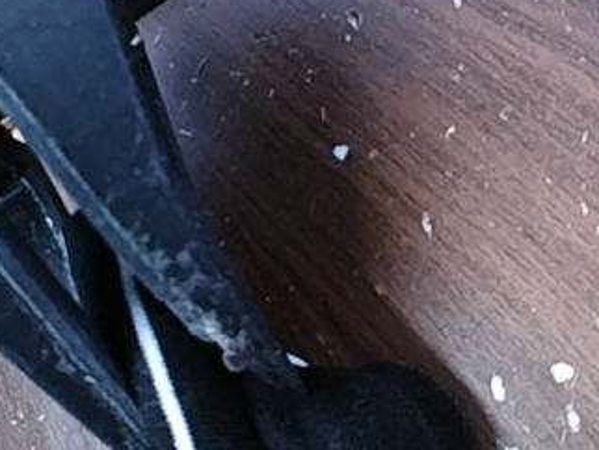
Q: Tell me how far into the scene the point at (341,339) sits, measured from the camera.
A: Approx. 0.105 metres.
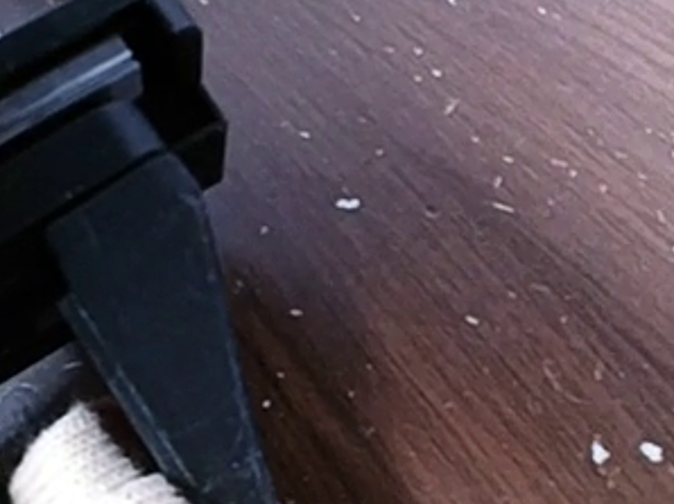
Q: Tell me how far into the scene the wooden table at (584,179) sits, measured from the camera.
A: Approx. 0.160 metres.
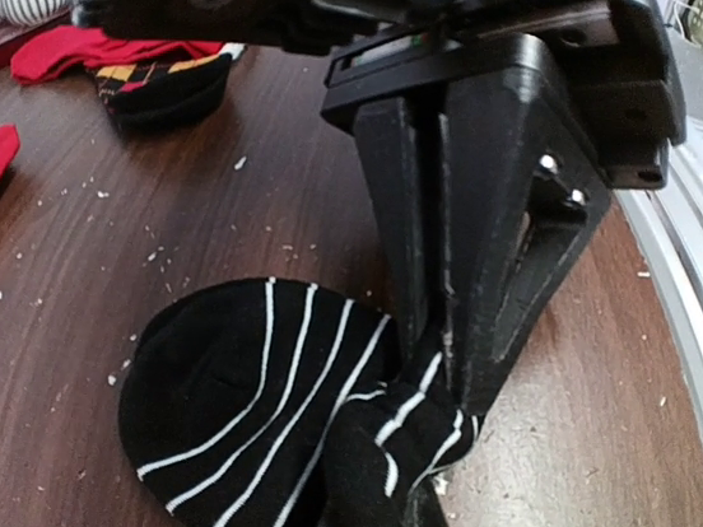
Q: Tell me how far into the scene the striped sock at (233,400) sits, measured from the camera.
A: Approx. 0.110 metres.
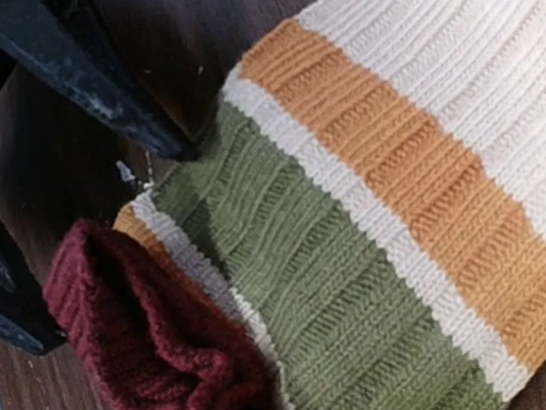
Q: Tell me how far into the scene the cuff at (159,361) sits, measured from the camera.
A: Approx. 0.089 metres.
